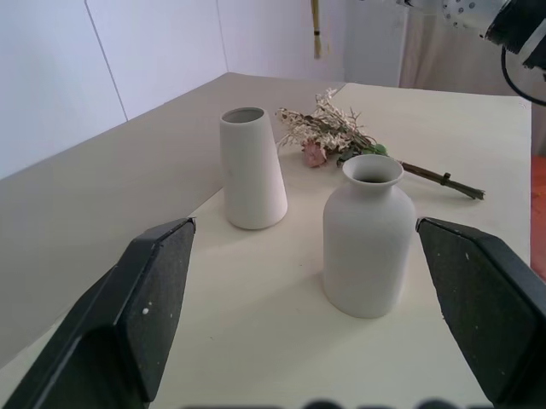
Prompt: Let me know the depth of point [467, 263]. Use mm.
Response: ~79 mm

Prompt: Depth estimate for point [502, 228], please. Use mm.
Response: ~393 mm

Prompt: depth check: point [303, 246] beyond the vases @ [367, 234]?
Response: Yes

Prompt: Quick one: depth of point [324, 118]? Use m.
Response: ~0.546 m

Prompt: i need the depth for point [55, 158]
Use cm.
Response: ~68.5 cm

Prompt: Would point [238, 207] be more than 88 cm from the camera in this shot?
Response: No

